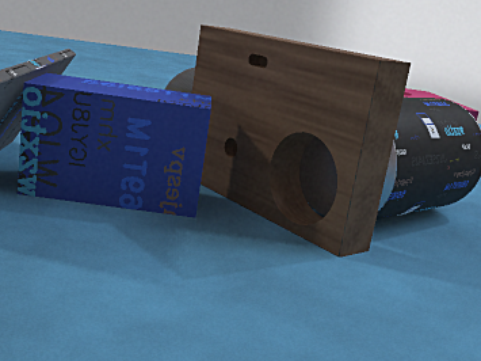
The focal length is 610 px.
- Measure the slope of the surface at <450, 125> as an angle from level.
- ~45 deg
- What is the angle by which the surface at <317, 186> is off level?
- ~90 deg
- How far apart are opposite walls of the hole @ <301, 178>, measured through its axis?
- ~5.0 centimeters
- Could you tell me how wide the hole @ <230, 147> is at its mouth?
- ~1.2 centimeters
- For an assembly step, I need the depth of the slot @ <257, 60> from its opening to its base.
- ~0.9 centimeters
